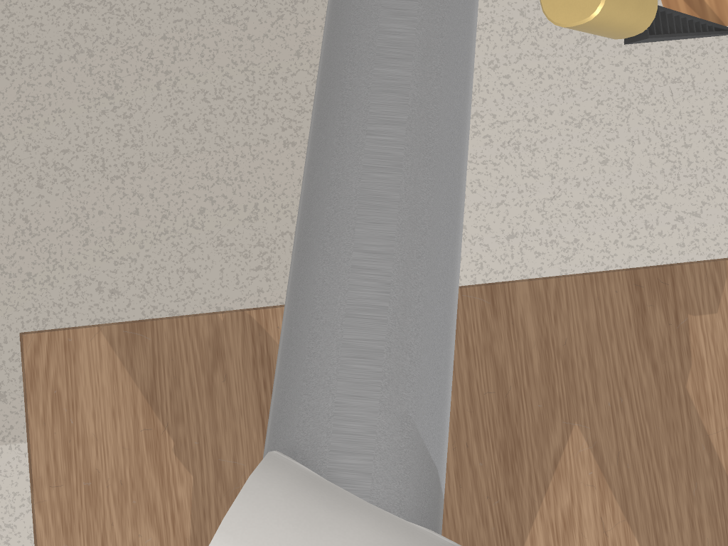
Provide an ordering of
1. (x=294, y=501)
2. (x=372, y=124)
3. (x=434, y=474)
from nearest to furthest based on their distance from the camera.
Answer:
(x=294, y=501) < (x=434, y=474) < (x=372, y=124)

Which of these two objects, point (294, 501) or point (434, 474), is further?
point (434, 474)

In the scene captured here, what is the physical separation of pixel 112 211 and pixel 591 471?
3.626 ft

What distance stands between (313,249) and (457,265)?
5.3cm

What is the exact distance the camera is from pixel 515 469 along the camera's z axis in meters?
1.314

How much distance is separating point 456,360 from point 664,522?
0.541 ft

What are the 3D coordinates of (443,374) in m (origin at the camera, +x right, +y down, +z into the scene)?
(0.026, 0.033, 0.678)

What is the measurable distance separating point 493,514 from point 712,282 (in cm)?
20.8

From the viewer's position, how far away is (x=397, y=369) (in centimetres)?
66.2

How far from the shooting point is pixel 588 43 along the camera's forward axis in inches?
93.49

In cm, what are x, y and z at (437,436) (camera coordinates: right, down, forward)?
(2.3, 5.2, 66.0)

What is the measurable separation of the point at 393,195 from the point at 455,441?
62.5 centimetres

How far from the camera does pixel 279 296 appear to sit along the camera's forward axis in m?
2.294

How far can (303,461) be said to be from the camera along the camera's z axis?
639 mm

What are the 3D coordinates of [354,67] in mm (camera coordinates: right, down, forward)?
(-3, -74, 756)

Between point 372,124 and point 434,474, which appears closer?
point 434,474

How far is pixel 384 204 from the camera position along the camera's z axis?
0.706 m

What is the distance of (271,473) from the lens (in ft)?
2.023

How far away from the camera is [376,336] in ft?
2.190

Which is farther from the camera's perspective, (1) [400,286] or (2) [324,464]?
(1) [400,286]

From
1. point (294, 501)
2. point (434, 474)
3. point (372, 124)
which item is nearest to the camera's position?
point (294, 501)

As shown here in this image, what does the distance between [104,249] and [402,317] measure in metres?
1.657

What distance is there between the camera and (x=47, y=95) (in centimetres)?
235.3
